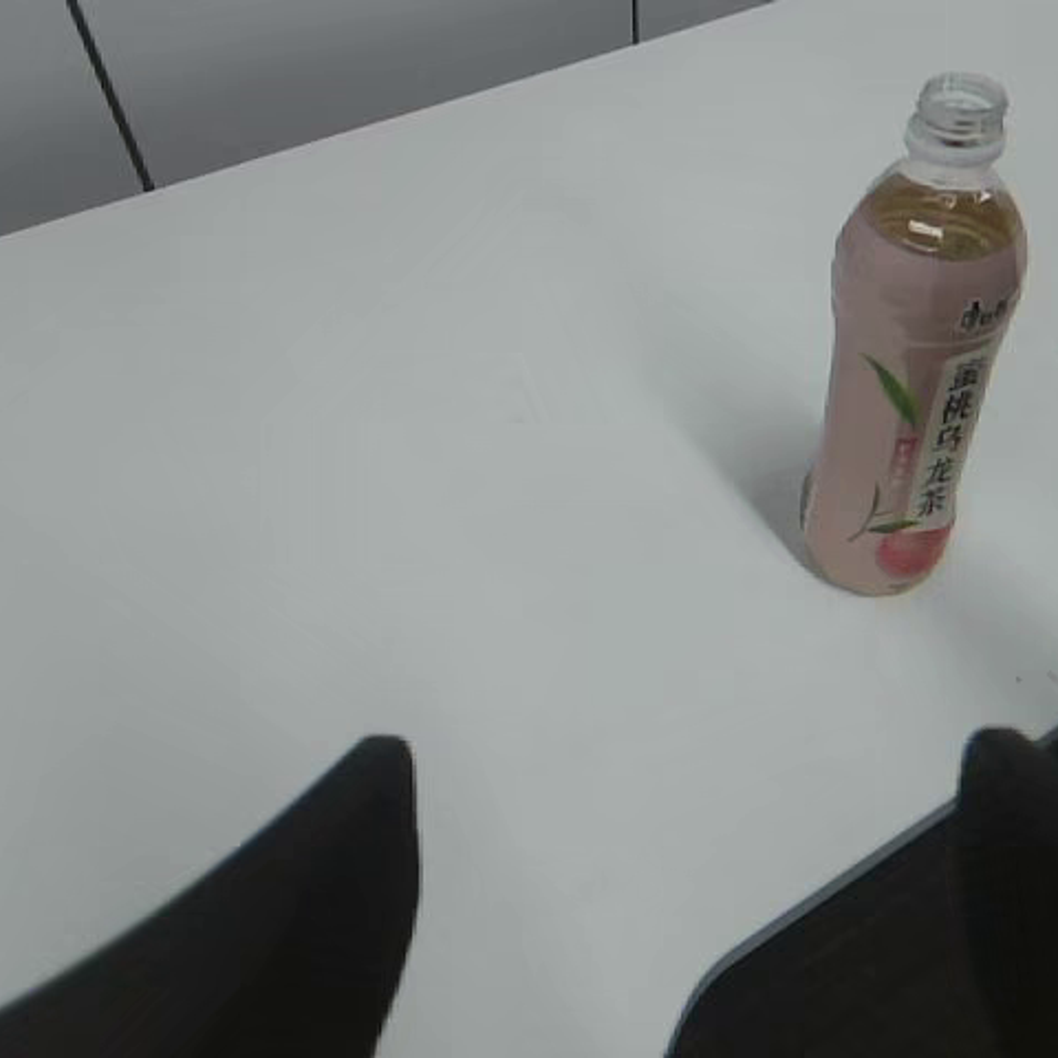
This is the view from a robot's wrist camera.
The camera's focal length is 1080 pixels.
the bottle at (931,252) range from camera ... 33 cm.
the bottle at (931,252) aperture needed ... 5 cm.
